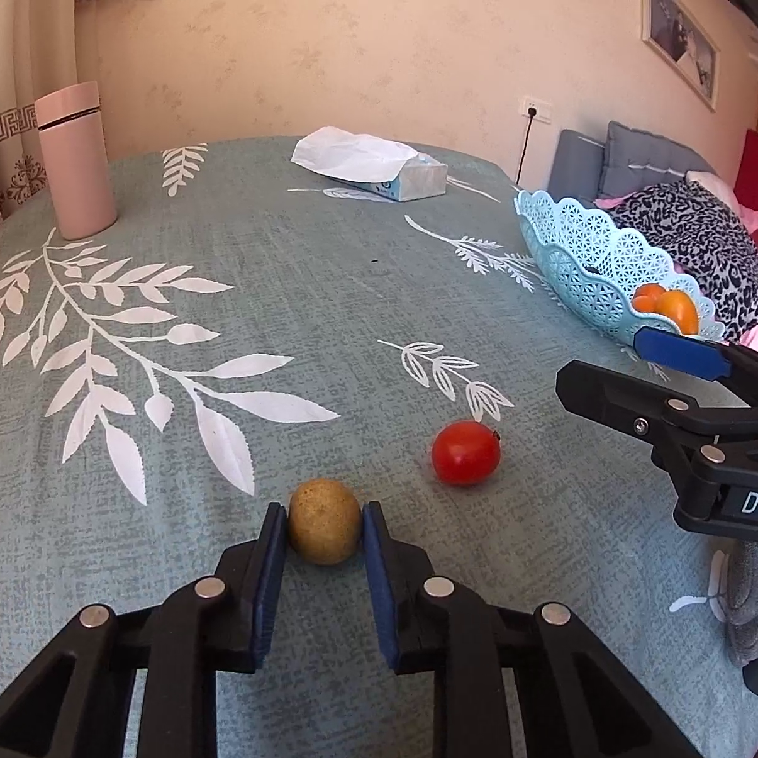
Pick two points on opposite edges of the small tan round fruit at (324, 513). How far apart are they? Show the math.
True span ≈ 2.8 cm
Edges: (324, 478), (324, 565)
Apparent span = 565 − 478 = 87 px
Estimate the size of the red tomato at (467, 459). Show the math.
True span ≈ 2.5 cm
Edges: (460, 421), (472, 486)
Apparent span = √((472 − 460)² + (486 − 421)²) = 66 px
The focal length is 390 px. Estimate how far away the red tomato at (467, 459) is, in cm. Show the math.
Distance = focal length × true span ÷ apparent span = 390 × 2.5 ÷ 66 = 14.8 cm
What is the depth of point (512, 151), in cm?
113.6
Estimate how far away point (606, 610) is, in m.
0.106
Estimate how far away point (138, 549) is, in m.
0.121
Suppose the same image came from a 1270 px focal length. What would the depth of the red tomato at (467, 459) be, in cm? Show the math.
Distance = focal length × true span ÷ apparent span = 1270 × 2.5 ÷ 66 = 48.1 cm
